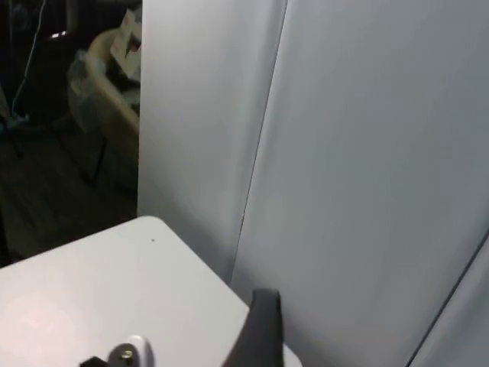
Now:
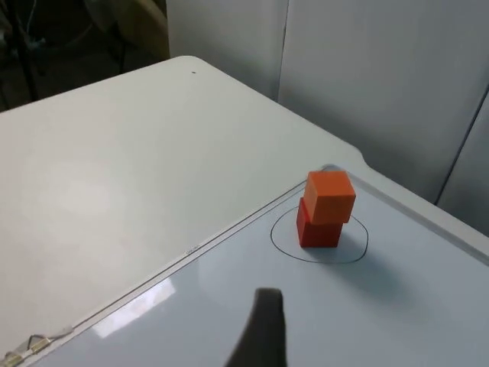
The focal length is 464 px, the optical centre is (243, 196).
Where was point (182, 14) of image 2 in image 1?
[153, 170]
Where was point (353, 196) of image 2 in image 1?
out of view
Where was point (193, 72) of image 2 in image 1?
[153, 239]
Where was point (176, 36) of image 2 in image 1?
[146, 185]
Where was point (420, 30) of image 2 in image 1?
[360, 273]
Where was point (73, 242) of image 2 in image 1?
out of view
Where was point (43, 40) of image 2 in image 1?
[27, 117]
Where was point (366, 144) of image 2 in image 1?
[310, 346]
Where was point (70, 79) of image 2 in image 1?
[48, 164]
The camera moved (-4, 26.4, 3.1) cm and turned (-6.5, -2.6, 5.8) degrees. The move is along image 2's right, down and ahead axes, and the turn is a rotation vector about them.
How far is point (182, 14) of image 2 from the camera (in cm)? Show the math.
Match in image 1: (153, 170)
Lens distortion: small
Corrected for the turn = (153, 170) rotated by (6.5, 2.6, -5.8) degrees = (169, 125)
Shift in y = 125 - 14 = 111 px
Pixels from centre = 125 - 196 = -71 px
Depth = (focal length * move down - pixels from centre * move ahead) / shift = (464 * 26.4 - (-71) * 3.1) / 111 = (12249.6 - (-220.1)) / 111 = 12469.7 / 111 = 112.3 cm
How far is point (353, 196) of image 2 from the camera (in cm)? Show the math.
Match in image 1: out of view, so can't triangulate
Depth by eye ~ 56.8 cm
